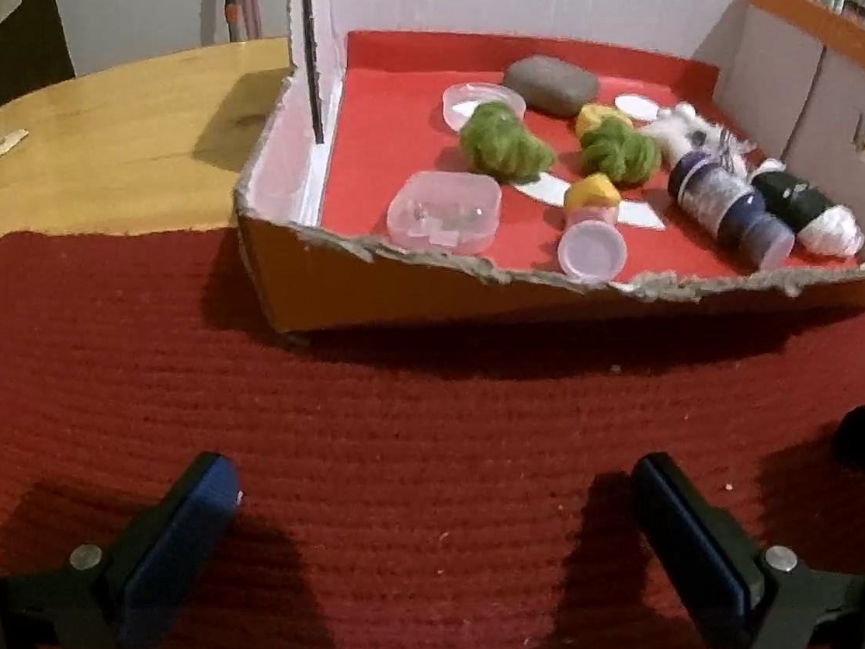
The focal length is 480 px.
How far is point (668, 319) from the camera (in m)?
0.153
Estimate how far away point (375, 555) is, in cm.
10.3
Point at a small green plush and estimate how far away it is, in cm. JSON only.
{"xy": [498, 147], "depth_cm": 17.6}
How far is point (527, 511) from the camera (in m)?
0.111
